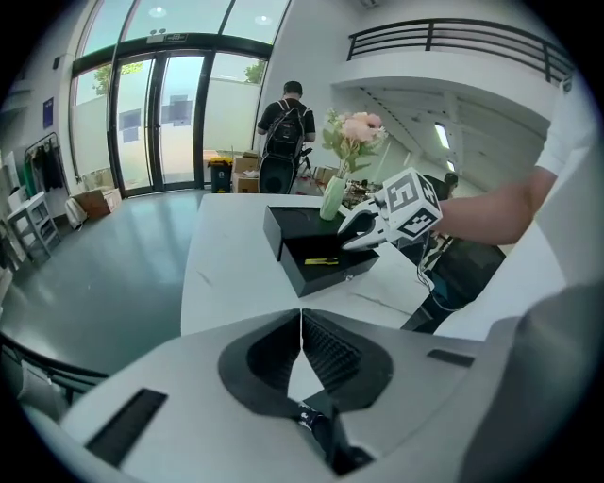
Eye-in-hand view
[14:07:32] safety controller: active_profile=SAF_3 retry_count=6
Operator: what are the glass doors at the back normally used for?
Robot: they're for going in and out of the building.
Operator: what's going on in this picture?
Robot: someone is using a white gripper with black and white markers at an open black box on a white table, with a bright room and another person behind.
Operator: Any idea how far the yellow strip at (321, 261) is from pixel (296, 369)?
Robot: Roughly 0.8 feet.
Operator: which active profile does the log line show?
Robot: the active profile is SAF_3.
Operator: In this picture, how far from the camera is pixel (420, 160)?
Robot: Roughly 12.8 feet.
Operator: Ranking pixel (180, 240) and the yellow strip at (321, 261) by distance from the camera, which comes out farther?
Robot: Pixel (180, 240).
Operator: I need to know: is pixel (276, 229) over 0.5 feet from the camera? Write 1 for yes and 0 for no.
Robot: 1
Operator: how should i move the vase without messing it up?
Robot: gently, keeping it upright
